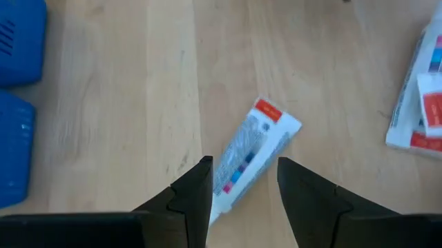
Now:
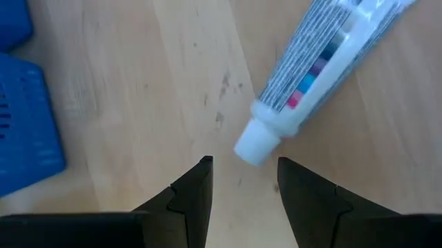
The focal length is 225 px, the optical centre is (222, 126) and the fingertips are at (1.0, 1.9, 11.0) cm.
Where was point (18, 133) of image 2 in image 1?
out of view
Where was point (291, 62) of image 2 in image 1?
[227, 160]
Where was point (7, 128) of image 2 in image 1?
out of view
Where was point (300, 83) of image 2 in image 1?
[232, 176]
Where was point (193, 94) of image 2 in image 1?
[159, 162]
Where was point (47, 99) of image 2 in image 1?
[31, 135]
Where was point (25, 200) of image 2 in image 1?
out of view
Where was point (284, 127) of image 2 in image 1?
[221, 206]
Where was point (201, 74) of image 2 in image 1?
[168, 149]
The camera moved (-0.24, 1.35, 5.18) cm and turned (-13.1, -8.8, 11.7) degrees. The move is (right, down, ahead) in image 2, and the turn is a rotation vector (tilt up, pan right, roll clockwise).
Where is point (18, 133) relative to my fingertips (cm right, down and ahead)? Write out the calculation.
Match in image 1: out of view, so can't triangulate
Depth ~ 15.0 cm
Right of the camera ~ -13.8 cm
Down from the camera ~ 0.5 cm
From the fingertips = (right, down, depth) - fingertips = (-13.8, 0.5, 15.0) - (1.0, 1.9, 11.0) = (-14.8, -1.4, 4.0) cm
Is that point where the fingertips would close? no
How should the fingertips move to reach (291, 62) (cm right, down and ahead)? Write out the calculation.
Match in image 1: (227, 160)
Lens distortion: small
With the camera's turn undone = (227, 160) rotated by (13.1, 8.8, -11.7) degrees = (263, 103)
Disparity in y = 103 - 62 = 41 px
Pixels from centre = 103 - 126 = -23 px
Depth = (focal length * move down - pixels from centre * move ahead) / disparity = (225 * 1.35 - (-23) * 5.18) / 41 = (303.75 - (-119.14)) / 41 = 422.89 / 41 = 10.3 cm
Right of the camera = (x - centre x) * depth / focal length = (291 - 222) * 10.3 / 225 = 3.2 cm
Down from the camera = (y - centre y) * depth / focal length = (62 - 126) * 10.3 / 225 = -2.9 cm
From the fingertips = (right, down, depth) - fingertips = (3.2, -2.9, 10.3) - (1.0, 1.9, 11.0) = (2.2, -4.8, -0.7) cm
Is that point where the fingertips would close? no
